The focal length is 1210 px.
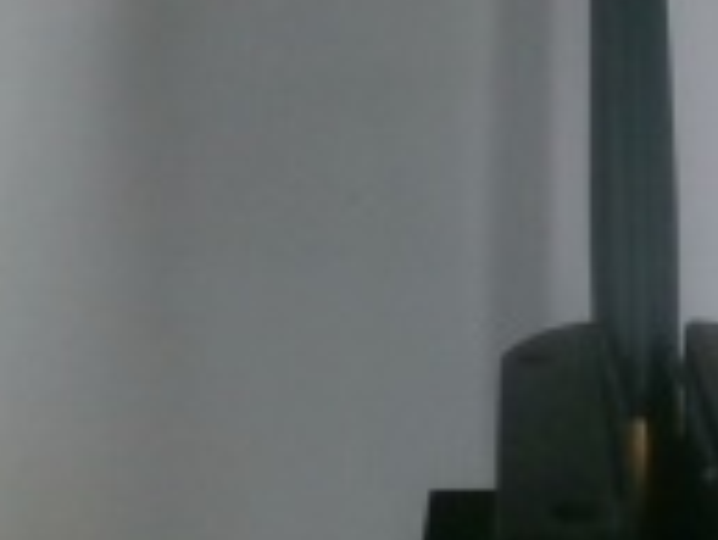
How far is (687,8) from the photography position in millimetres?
163

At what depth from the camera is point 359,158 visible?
16.9cm

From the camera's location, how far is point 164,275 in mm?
172

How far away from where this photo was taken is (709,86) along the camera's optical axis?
162 millimetres

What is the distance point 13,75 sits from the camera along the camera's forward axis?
180mm

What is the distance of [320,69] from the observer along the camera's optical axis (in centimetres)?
17.2

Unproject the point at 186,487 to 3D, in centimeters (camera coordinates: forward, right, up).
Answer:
(16.8, -2.3, -3.0)

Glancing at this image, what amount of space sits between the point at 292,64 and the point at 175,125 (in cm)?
1.8

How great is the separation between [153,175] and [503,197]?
0.049 metres

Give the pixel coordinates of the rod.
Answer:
(631, 80)

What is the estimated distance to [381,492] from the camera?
0.163m

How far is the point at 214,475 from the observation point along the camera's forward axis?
6.59 inches

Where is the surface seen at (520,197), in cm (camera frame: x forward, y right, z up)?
(16.5, 2.2, 1.0)

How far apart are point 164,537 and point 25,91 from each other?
65 mm
